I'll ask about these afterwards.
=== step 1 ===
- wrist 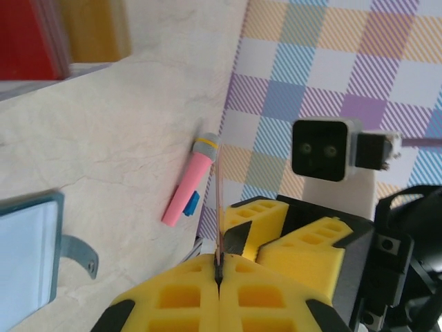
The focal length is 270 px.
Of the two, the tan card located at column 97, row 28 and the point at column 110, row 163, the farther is the point at column 110, row 163.
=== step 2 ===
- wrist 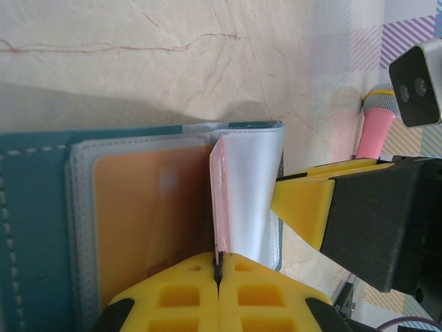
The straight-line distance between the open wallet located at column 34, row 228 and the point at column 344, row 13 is 32.9 centimetres.
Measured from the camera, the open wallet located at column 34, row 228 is 6.6 centimetres away.
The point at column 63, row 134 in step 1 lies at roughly 21.5 centimetres from the camera.
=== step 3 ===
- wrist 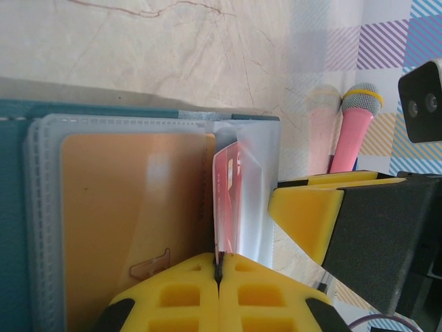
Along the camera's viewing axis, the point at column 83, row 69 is 6.4 centimetres out.
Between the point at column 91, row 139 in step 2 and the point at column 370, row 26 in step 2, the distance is 46.7 centimetres.
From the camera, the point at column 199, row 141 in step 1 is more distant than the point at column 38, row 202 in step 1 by 26.9 centimetres.
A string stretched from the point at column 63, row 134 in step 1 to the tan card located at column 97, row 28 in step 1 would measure 11.5 centimetres.
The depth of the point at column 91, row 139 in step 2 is 7.7 centimetres.
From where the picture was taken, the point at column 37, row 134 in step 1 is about 19.4 centimetres away.
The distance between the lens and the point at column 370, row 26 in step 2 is 40.2 centimetres.
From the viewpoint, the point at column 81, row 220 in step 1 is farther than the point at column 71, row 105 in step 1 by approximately 4.6 centimetres.
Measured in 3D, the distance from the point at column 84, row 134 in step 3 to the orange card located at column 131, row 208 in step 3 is 2.6 centimetres.
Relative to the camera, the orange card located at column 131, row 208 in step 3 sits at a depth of 7.8 centimetres.
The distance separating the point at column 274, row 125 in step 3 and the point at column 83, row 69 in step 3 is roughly 10.5 centimetres.
